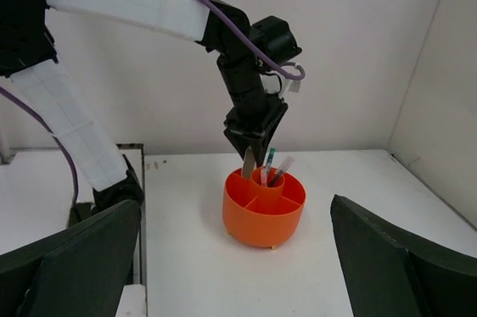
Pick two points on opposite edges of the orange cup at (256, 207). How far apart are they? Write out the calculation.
Actual size: about 13.6 cm
Edge pixels: (223, 202), (301, 214)
Size in pixels = sqrt((301 - 223)^2 + (214 - 202)^2) = 79 px
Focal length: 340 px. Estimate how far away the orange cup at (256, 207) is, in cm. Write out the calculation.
Depth = focal length * actual size / size in pixels = 340 * 13.6 / 79 = 58.5 cm
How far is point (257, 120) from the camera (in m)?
0.54
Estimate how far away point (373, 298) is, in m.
0.10
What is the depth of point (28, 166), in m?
0.72
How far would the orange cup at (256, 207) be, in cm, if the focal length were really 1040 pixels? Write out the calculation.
Depth = focal length * actual size / size in pixels = 1040 * 13.6 / 79 = 179.0 cm
